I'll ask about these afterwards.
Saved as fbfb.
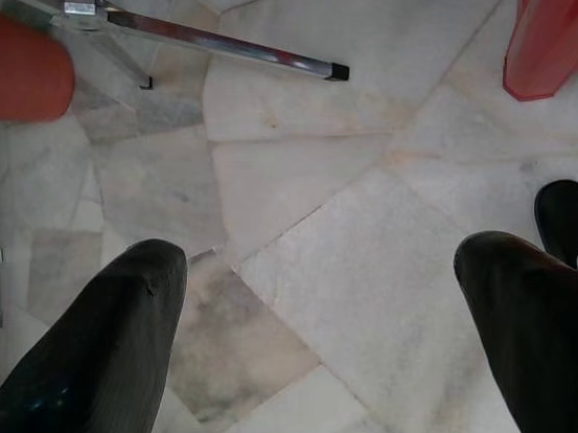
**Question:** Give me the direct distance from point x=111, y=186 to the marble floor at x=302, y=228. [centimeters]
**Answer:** Somewhere around 44cm.

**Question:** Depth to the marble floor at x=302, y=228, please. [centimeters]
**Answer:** 70cm from the camera.

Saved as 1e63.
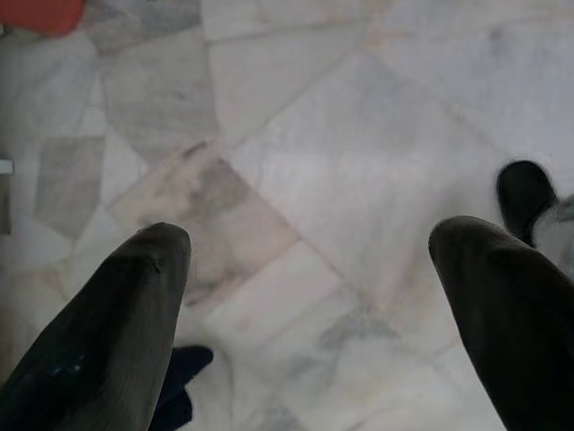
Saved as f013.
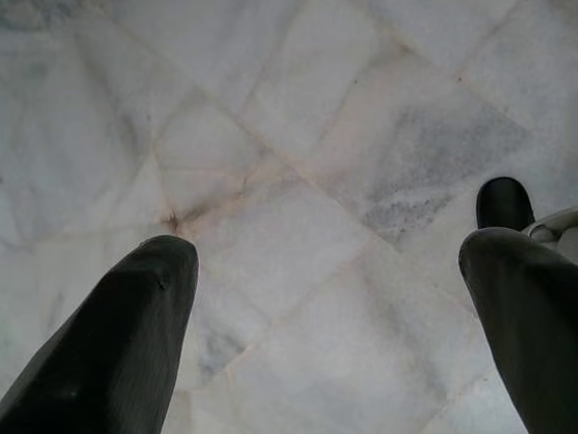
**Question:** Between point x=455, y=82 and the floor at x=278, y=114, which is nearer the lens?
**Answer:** point x=455, y=82

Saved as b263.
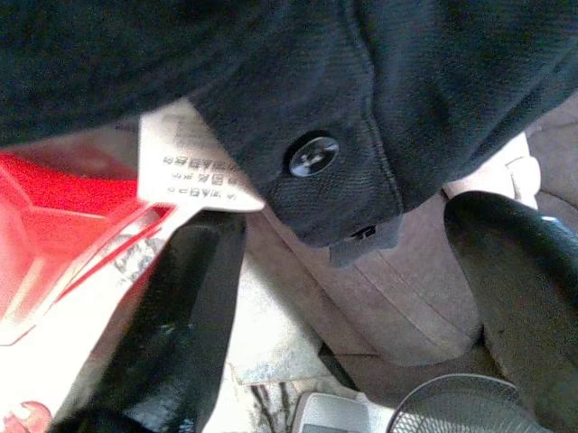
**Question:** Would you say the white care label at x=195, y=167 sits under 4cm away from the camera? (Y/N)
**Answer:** N.

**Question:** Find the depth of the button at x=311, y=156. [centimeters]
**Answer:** The button at x=311, y=156 sits about 8cm away.

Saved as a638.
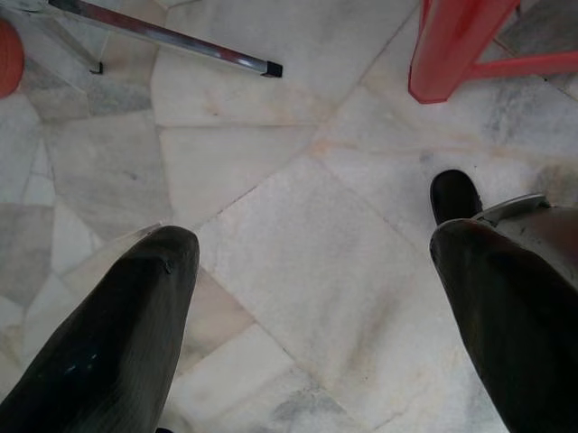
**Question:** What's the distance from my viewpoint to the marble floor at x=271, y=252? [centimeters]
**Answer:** It's roughly 68cm from the lens.

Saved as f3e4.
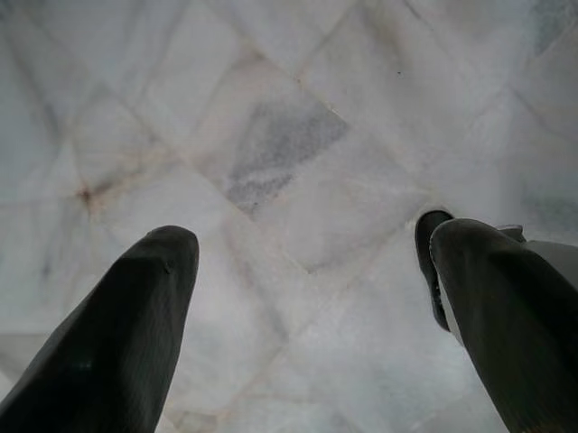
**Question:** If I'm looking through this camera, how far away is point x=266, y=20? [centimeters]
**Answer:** It's roughly 64cm from the lens.

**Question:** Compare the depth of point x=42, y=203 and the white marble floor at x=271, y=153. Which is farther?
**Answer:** I'd go with point x=42, y=203.

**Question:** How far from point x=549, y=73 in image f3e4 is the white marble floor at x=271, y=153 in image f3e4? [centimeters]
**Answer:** Roughly 44cm in a straight line.

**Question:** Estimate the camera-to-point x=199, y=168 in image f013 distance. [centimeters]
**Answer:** About 72cm.

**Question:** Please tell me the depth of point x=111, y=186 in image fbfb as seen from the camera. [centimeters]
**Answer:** I'd say 89cm.

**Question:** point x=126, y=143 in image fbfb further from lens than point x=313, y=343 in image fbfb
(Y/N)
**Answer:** Y.

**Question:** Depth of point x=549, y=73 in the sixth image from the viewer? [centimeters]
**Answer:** It's 53cm away.

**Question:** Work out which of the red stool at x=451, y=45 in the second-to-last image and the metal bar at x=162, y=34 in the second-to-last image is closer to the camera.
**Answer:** The red stool sits closer.

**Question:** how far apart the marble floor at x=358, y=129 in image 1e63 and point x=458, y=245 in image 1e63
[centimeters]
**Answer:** I'd say 56cm.

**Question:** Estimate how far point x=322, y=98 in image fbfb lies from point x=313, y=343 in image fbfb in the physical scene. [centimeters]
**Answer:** I get 40cm.

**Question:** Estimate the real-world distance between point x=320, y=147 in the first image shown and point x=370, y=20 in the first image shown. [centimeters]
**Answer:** It's about 20cm.

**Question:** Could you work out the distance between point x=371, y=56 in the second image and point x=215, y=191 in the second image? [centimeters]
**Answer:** Close to 38cm.

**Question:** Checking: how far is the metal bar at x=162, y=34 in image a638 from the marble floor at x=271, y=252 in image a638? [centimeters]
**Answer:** About 39cm.

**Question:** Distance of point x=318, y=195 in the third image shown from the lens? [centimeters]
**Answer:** Somewhere near 65cm.

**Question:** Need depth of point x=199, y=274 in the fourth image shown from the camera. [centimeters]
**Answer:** 7cm, roughly.

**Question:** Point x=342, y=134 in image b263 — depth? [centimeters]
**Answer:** Roughly 8cm.

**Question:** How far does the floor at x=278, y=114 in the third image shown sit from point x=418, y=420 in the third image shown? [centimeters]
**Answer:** That's roughly 52cm.

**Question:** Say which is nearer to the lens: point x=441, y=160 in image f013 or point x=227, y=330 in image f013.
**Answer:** Point x=441, y=160 in image f013.

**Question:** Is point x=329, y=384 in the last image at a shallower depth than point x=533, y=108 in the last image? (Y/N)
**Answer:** N.

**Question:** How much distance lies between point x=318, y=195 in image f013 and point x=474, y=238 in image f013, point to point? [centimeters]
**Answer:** My estimate is 55cm.

